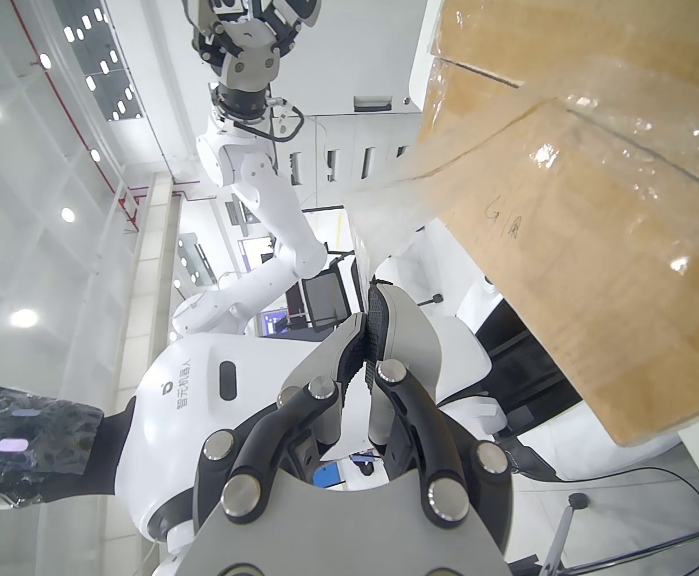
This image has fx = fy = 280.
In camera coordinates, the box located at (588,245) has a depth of 14.6 centimeters.
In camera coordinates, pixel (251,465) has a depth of 6.0 centimeters.
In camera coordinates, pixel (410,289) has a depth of 194.3 centimeters.
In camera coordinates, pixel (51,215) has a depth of 353.9 centimeters.
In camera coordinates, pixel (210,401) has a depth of 37.1 centimeters.
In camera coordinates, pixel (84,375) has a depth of 372.0 centimeters.
